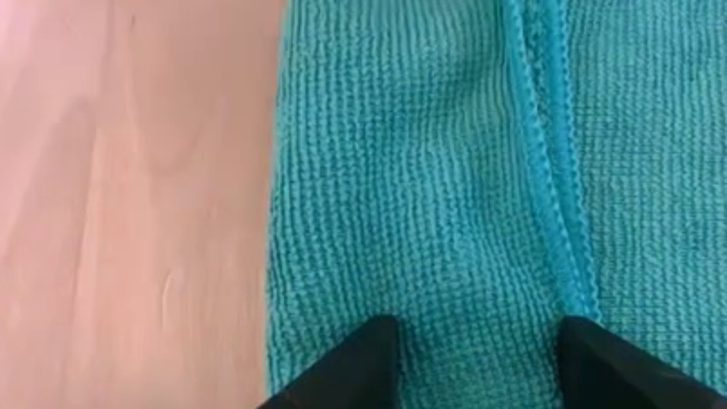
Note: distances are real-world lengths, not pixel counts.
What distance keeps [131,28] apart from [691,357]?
0.14m

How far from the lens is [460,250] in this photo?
104 millimetres

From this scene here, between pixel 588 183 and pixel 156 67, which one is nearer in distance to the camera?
pixel 588 183

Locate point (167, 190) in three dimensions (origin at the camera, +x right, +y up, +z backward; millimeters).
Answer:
(-39, 2, -126)

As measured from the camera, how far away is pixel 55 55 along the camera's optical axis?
14.2cm

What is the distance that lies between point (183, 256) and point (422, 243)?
0.158ft

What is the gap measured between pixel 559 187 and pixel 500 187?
0.45 inches

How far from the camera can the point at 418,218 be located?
108 millimetres

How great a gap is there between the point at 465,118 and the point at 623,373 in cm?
6.2

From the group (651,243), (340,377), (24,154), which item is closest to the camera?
(340,377)

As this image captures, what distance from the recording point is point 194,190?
0.409 feet

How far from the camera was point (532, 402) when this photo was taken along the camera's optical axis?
0.312ft

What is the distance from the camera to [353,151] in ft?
0.38

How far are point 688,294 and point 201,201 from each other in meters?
0.10

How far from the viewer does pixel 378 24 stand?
12.7 centimetres

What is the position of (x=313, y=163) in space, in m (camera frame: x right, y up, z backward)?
(-0.009, 0.007, -0.114)

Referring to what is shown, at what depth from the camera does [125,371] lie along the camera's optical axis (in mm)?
113

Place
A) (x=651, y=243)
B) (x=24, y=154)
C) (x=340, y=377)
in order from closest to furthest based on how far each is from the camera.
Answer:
(x=340, y=377)
(x=651, y=243)
(x=24, y=154)

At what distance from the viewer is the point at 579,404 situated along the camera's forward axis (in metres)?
0.09

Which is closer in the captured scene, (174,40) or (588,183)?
(588,183)

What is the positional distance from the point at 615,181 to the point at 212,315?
0.08 meters

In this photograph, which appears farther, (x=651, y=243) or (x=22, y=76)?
(x=22, y=76)

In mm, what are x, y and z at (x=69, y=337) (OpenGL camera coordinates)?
(-56, -26, -118)
